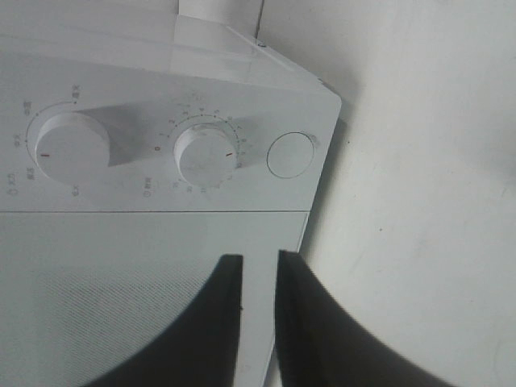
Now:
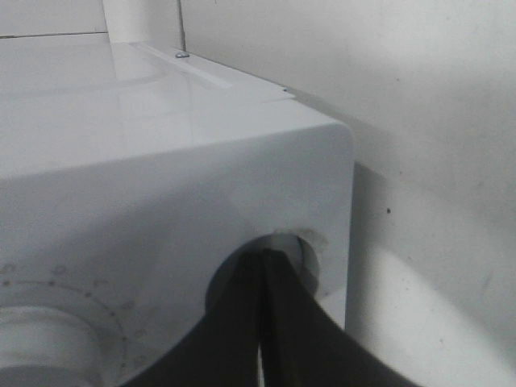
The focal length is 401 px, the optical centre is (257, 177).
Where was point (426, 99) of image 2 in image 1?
[373, 96]
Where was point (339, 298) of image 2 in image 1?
[318, 172]
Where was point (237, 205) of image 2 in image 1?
[291, 116]
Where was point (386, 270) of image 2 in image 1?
[341, 171]
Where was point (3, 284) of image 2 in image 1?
[213, 116]
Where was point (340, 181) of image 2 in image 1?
[331, 120]
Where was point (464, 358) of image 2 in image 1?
[361, 201]
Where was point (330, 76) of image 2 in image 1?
[341, 78]
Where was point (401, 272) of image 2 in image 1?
[347, 170]
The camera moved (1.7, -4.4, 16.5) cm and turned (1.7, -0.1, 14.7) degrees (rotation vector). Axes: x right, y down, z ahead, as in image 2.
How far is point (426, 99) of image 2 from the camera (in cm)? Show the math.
In image 1: (373, 96)
Lens distortion: small
With the camera's turn undone = (373, 96) rotated by (-1.7, 0.1, -14.7) degrees = (350, 82)
Shift in x = 350 - 426 = -76 px
Pixels from centre = 350 - 257 = 93 px
Depth = (focal length * move right - pixels from centre * move ahead) / shift = (401 * 1.7 - 93 * 16.5) / (-76) = (681.7 - 1534.5) / (-76) = -852.8 / (-76) = 11.2 cm
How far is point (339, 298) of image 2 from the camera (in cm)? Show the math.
In image 1: (318, 172)
Lens distortion: small
With the camera's turn undone = (318, 172) rotated by (-1.7, 0.1, -14.7) degrees = (317, 168)
Shift in y = 168 - 298 = -130 px
Pixels from centre = 168 - 177 = -9 px
Depth = (focal length * move down - pixels from centre * move ahead) / shift = (401 * (-4.4) - (-9) * 16.5) / (-130) = (-1764.4 - (-148.5)) / (-130) = -1615.9 / (-130) = 12.4 cm
